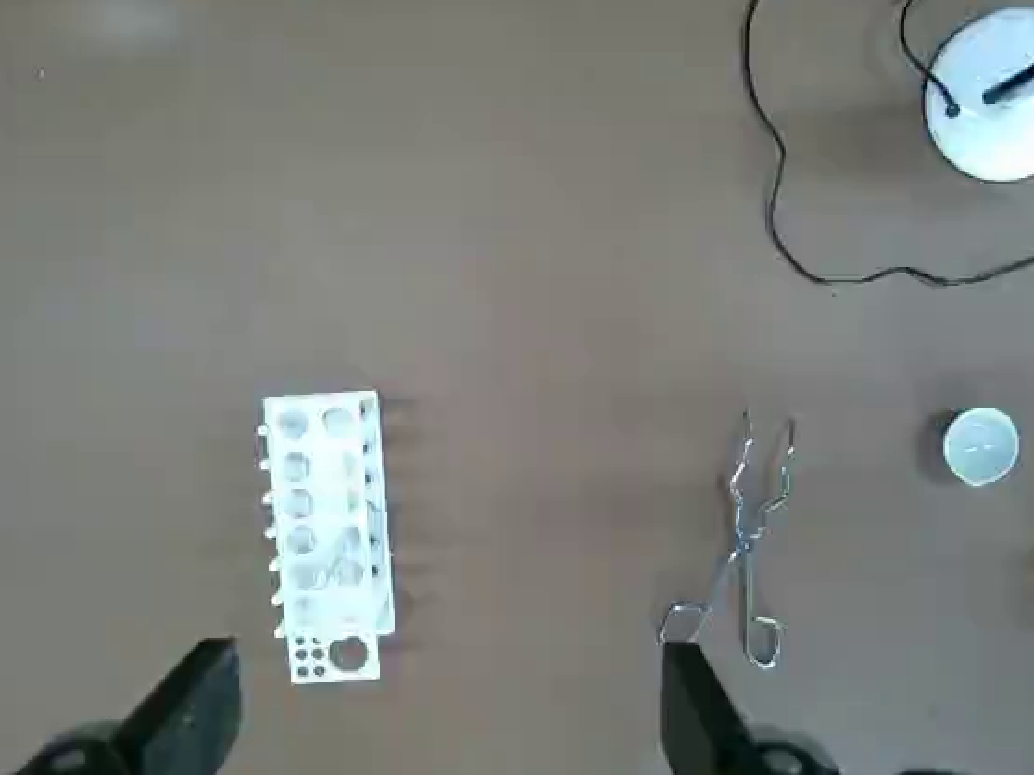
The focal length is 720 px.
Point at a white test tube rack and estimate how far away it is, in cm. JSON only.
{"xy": [325, 534], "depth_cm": 54.9}
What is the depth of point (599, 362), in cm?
63.3
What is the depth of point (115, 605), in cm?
65.2
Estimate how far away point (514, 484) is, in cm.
64.3
